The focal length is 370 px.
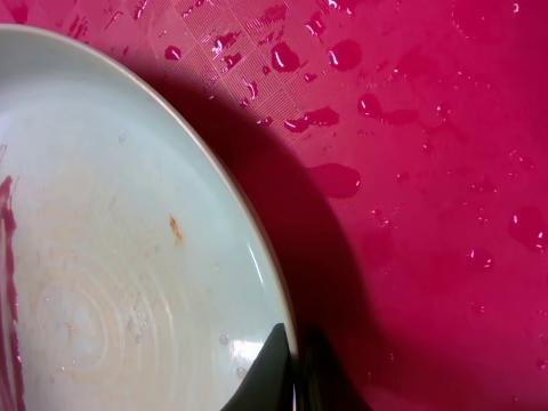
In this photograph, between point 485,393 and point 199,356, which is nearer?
point 485,393

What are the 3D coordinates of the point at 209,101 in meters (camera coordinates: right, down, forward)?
(-0.017, -0.027, 0.099)

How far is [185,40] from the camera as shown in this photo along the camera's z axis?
0.099m

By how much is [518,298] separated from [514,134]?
0.113 feet

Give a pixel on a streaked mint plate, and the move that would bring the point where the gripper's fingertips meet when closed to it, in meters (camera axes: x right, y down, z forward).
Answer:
(96,228), offset (-0.061, -0.027, 0.025)

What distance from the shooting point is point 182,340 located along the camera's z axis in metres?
0.112

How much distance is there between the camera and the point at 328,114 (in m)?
0.086

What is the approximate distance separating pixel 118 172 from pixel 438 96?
89 mm

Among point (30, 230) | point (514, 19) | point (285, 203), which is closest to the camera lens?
point (514, 19)

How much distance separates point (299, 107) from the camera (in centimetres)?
8.9

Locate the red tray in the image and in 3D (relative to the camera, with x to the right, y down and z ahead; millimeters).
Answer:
[484, 171], at (44, -7, 74)

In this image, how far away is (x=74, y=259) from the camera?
126 millimetres

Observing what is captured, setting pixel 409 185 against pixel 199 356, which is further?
pixel 199 356

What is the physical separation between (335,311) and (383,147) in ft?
0.136

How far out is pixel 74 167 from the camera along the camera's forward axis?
0.119m

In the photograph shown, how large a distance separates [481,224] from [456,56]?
3.6cm

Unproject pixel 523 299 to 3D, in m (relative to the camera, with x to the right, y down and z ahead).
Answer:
(0.053, 0.020, 0.074)

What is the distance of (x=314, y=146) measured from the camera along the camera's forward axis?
0.089m

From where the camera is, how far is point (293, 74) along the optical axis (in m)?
0.089
